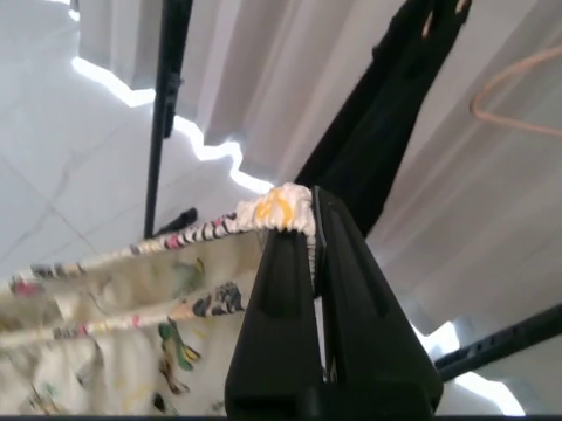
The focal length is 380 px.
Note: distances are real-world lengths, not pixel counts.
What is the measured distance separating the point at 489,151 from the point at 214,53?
2.723ft

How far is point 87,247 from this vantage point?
1014 millimetres

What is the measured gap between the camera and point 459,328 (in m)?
1.160

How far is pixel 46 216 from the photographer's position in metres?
1.031

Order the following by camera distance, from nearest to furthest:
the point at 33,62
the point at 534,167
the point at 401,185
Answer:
the point at 534,167 < the point at 401,185 < the point at 33,62

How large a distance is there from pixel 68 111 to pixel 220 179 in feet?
1.834

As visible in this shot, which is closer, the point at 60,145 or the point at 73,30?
the point at 60,145

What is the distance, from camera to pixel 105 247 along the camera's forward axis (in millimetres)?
1033

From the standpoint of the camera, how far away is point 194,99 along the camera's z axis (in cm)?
135.3

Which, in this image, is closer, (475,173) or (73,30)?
(475,173)

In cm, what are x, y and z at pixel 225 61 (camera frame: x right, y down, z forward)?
(-16.6, -44.6, 112.5)

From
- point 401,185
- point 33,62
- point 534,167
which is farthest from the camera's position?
point 33,62

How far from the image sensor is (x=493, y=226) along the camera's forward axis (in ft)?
2.991

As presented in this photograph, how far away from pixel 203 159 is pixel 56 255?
0.537 m

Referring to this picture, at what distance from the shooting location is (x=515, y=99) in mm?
750

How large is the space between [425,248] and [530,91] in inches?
18.81

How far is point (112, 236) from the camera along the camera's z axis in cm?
105.4

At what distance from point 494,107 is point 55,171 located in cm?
117.0

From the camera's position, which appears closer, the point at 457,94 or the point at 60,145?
the point at 457,94

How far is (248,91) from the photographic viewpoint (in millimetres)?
1199

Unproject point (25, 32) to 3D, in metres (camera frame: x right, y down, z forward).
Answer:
(-0.962, -0.672, 1.389)

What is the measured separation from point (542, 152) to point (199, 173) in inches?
37.09

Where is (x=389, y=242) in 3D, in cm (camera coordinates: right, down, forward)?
(31.7, 9.5, 111.4)
